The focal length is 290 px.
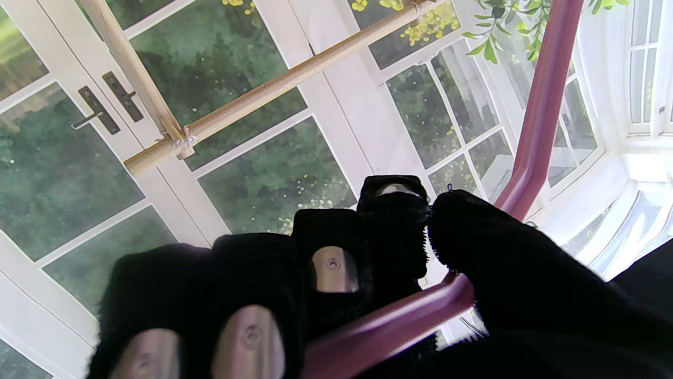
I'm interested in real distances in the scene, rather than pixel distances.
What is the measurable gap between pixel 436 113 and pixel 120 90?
0.526m

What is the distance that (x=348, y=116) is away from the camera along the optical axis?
0.505 metres

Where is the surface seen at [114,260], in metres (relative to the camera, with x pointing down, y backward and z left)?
(0.118, -0.489, 0.361)

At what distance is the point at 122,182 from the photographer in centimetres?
46.0

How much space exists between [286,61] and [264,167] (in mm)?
175

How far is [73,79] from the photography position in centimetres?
41.1

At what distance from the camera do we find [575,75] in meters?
0.570

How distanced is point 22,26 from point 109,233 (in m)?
0.314

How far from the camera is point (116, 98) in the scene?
16.87 inches

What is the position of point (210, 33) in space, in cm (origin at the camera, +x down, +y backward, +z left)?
(-23.6, -42.9, 17.2)

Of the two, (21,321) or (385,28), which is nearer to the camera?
(385,28)

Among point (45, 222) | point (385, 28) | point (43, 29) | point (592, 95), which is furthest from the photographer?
point (592, 95)

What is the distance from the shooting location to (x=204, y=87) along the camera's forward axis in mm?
445

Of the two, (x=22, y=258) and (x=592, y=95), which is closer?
(x=22, y=258)

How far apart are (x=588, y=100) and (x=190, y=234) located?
82.7 centimetres

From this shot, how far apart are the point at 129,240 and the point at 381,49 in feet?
1.769

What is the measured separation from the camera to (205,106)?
45.1 cm

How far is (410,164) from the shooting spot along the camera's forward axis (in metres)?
0.547

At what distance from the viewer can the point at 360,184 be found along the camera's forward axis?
1.748 ft

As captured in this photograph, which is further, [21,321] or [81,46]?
[21,321]

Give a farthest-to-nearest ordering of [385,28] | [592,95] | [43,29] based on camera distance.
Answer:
[592,95]
[43,29]
[385,28]

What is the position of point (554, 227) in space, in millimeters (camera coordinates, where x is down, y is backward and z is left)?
(77, -606, -487)

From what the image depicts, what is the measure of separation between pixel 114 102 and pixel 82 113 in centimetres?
4.8
